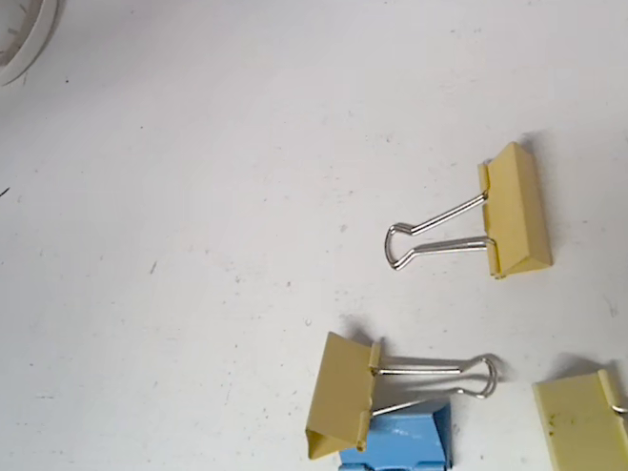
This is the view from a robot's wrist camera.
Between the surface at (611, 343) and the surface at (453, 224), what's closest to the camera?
the surface at (611, 343)
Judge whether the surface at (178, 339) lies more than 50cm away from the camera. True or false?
false
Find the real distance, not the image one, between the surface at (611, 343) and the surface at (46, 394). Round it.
around 35cm
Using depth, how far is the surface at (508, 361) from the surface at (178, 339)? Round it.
around 20cm
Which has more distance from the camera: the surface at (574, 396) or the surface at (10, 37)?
the surface at (10, 37)
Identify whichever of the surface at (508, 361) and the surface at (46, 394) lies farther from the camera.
the surface at (46, 394)
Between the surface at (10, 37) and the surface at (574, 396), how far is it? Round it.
around 51cm
